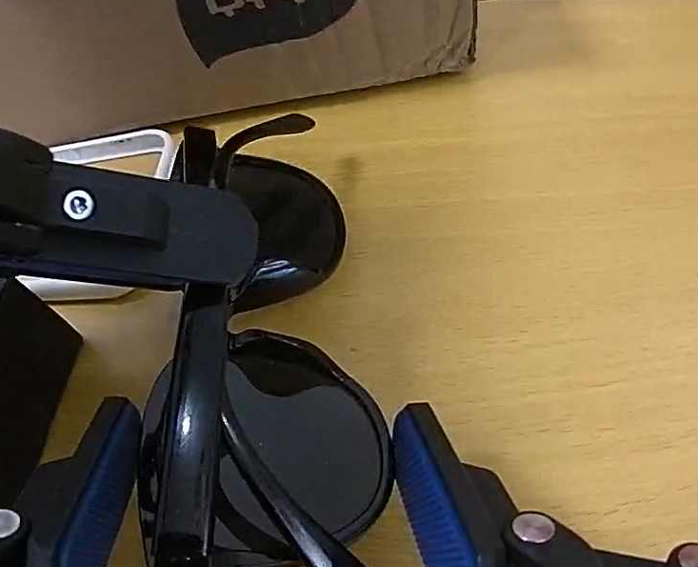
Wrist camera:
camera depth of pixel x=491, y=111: 20.2cm
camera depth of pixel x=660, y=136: 18.2cm
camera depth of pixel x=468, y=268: 17.2cm
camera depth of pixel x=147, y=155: 21.8cm
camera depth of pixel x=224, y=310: 11.2cm
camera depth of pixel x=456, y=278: 17.0cm
